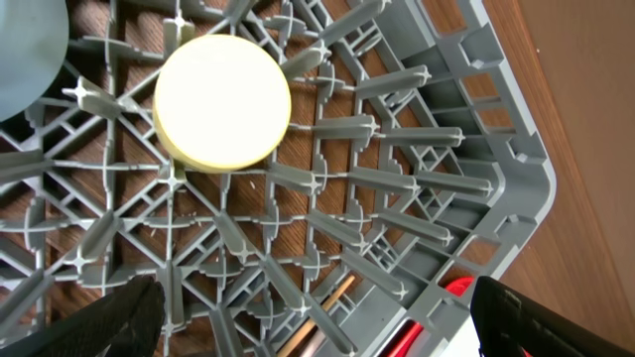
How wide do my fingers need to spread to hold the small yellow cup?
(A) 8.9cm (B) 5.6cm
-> B
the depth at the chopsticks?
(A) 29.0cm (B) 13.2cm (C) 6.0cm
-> A
